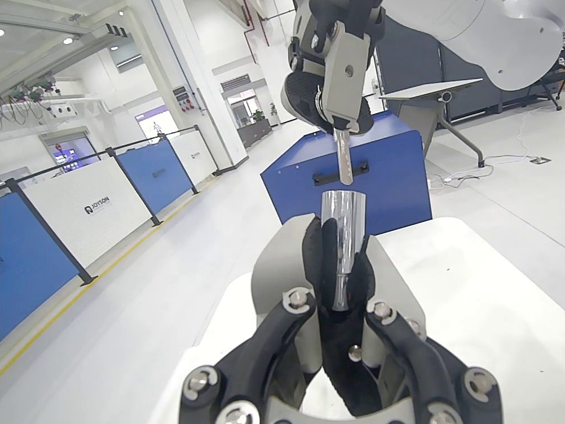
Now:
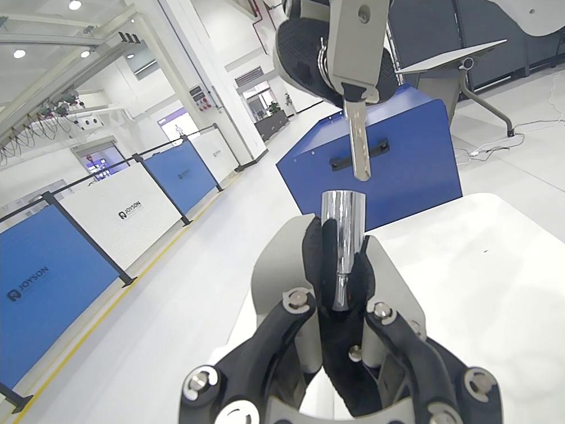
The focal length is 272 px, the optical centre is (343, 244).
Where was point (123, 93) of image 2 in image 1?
[102, 84]
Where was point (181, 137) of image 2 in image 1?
[159, 135]
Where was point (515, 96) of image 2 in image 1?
[487, 131]
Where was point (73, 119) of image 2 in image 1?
[46, 105]
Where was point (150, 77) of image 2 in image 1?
[132, 71]
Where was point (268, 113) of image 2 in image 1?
[251, 121]
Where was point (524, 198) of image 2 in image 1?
[490, 225]
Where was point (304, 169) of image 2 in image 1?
[287, 181]
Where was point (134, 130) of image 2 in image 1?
[109, 123]
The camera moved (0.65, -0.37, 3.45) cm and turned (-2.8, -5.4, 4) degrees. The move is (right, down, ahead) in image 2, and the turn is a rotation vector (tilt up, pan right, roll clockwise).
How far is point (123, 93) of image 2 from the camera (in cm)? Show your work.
Match in image 1: (102, 84)
Lens distortion: too large to triangulate
Depth ≈ 503.5 cm
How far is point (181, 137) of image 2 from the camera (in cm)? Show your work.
Match in image 1: (159, 135)
Lens distortion: too large to triangulate
Depth ≈ 466.8 cm
